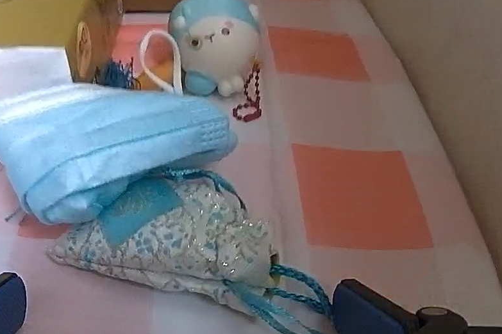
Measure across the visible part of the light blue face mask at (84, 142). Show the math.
Physical size ≈ 6.6 cm
Endpoints: (9, 178), (183, 96)
Size in the image = √((183 − 9)² + (178 − 96)²) = 192 px
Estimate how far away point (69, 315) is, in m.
0.152
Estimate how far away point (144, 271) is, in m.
0.152
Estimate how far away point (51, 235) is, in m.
0.177
